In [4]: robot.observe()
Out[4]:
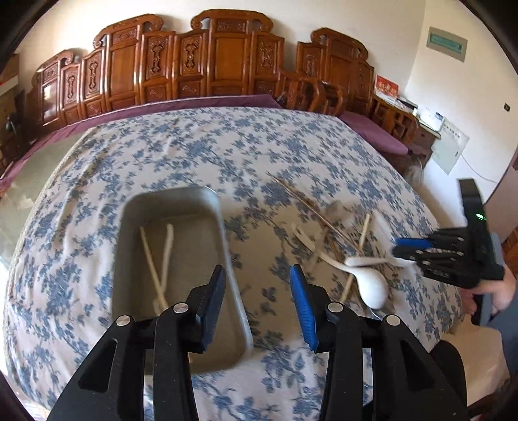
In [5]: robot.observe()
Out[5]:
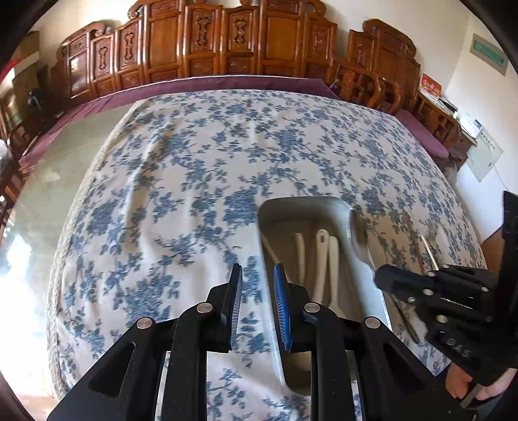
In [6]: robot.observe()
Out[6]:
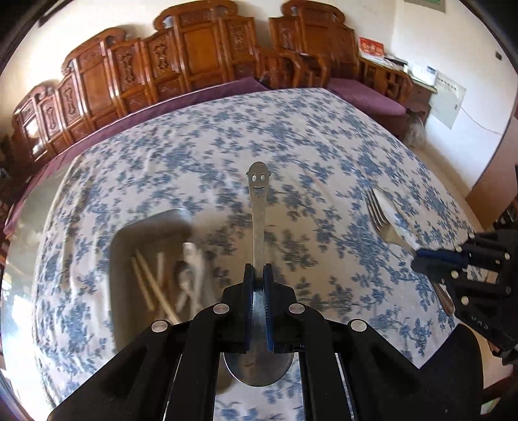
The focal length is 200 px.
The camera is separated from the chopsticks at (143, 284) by 21.9cm.
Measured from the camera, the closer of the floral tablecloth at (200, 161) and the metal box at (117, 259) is the metal box.
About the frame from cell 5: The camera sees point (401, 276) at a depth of 12.2cm.
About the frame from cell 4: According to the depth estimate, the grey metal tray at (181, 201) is 25.4cm from the camera.
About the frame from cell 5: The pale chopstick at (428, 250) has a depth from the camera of 26.7cm.
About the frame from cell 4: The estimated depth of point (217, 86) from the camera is 104.3cm.
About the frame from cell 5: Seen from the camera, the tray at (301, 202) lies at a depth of 24.6cm.
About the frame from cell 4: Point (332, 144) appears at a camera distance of 51.6cm.
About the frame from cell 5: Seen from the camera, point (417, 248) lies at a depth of 27.4cm.
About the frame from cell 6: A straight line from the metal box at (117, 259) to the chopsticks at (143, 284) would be 4.9cm long.
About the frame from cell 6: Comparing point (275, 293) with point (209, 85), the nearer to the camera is point (275, 293).
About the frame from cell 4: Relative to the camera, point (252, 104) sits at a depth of 99.9cm.
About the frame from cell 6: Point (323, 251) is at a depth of 25.1cm.
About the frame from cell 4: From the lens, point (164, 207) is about 25.2cm away.
